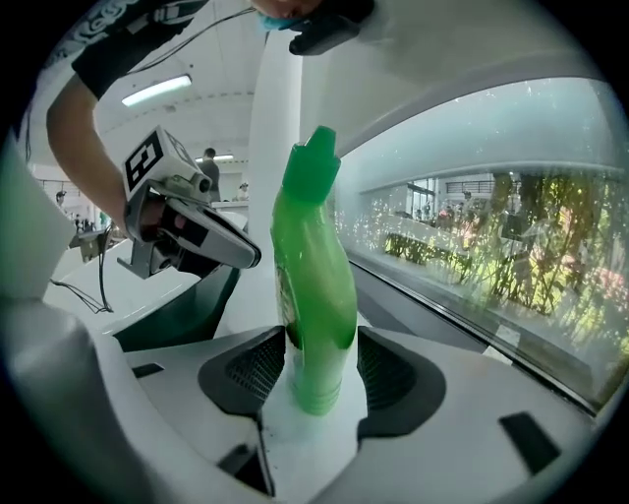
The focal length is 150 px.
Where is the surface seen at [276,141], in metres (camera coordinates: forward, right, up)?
(0.541, -0.166, 0.473)

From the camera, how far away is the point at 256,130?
51.3 centimetres

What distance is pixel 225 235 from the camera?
11.8 cm

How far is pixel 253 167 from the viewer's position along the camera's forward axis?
548mm

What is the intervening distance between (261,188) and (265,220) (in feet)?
0.453

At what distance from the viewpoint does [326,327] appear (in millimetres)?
91

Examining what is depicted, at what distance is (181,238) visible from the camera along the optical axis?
9.9 cm

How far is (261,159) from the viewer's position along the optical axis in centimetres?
54.8

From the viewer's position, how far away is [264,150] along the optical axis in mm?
541

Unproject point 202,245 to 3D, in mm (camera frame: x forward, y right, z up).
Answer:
(109, -96, 5)

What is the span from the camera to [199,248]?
10.8 centimetres

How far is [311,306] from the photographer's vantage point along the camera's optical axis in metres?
0.090

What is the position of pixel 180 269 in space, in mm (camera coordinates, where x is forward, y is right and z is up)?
(124, -142, -19)
